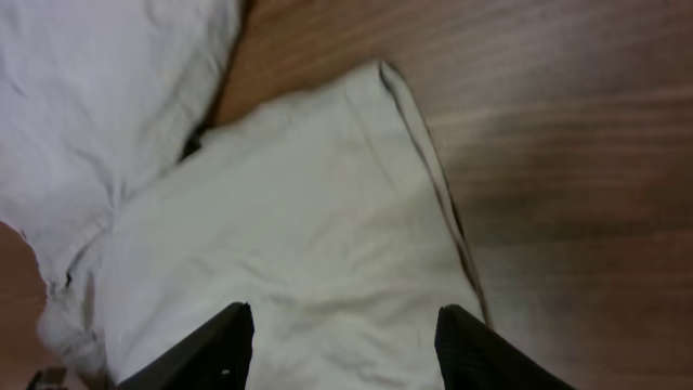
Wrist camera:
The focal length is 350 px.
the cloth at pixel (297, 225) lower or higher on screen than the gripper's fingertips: higher
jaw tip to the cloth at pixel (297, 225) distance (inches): 7.8
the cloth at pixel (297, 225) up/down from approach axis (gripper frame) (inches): 2.9 down
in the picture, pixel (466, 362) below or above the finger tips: below
